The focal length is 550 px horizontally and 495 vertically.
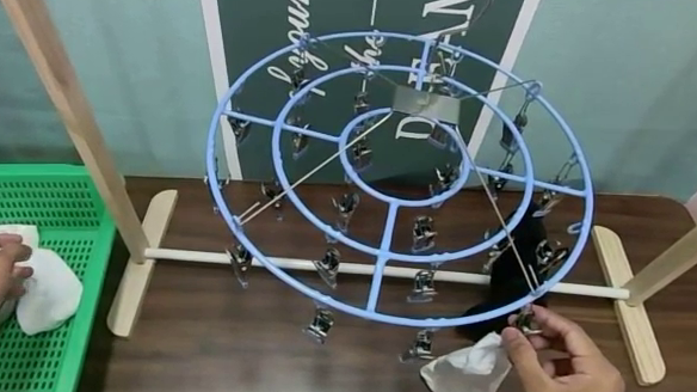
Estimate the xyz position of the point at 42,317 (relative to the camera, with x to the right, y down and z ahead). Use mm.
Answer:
(-337, 147, 595)

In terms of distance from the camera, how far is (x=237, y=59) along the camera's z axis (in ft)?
1.921

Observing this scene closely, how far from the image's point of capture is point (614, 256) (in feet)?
2.391

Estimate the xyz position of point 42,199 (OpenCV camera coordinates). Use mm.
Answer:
(-389, 5, 681)

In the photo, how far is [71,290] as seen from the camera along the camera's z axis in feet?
2.045

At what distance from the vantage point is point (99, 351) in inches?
23.59

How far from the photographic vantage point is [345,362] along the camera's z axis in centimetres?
61.6

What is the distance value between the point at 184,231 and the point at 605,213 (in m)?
0.572

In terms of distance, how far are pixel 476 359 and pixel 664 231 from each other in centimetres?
44.9

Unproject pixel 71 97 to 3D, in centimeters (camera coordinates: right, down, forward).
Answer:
(-22.0, -8.6, 42.4)

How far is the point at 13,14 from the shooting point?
35.1 centimetres

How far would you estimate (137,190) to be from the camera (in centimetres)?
72.0

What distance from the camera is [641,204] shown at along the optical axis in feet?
2.631

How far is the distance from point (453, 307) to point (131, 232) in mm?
385

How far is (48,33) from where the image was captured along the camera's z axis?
1.248 feet
